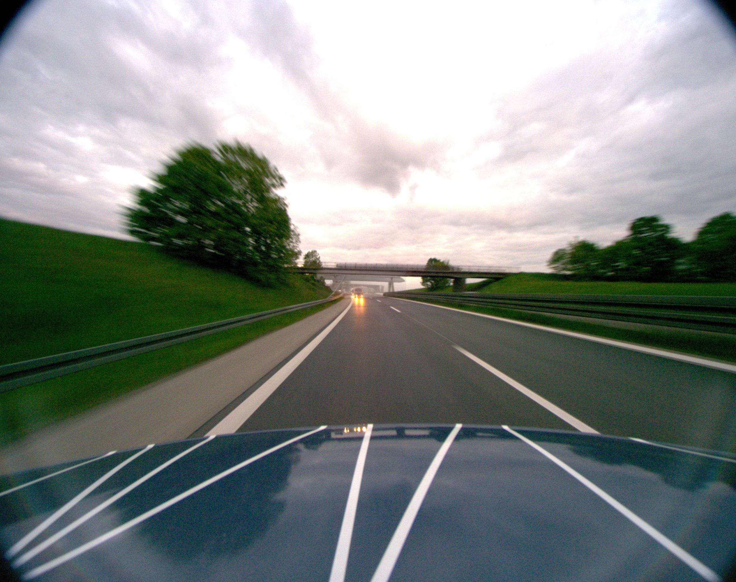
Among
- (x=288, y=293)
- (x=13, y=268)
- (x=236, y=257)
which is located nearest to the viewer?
(x=13, y=268)

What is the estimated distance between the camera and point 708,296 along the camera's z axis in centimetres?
1814

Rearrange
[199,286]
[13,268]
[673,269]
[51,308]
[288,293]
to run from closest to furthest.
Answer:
[51,308] → [13,268] → [199,286] → [288,293] → [673,269]

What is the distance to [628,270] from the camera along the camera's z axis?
169 ft

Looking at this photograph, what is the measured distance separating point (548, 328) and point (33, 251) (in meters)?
20.2

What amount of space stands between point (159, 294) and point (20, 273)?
13.4 ft

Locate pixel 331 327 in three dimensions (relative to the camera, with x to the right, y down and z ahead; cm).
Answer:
(-171, 170, 1227)

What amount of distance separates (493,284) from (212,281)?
171ft

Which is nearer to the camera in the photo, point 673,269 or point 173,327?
point 173,327

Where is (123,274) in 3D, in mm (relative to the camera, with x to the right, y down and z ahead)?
(-11434, -774, 12413)

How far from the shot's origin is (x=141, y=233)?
21168 millimetres

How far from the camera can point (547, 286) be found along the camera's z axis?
38.7m

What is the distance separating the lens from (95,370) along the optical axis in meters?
4.12

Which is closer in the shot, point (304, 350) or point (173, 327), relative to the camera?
point (304, 350)

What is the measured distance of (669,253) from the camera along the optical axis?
48.8 metres

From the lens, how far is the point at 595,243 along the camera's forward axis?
50.1 m

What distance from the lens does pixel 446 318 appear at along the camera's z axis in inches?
558

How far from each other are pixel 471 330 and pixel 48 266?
51.9 feet

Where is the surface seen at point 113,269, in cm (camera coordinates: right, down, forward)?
(-1158, -96, 1211)

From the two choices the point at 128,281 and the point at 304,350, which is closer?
the point at 304,350

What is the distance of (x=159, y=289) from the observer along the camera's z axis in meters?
12.9

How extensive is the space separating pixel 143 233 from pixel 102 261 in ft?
30.9

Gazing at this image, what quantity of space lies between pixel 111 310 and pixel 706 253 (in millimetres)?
85754
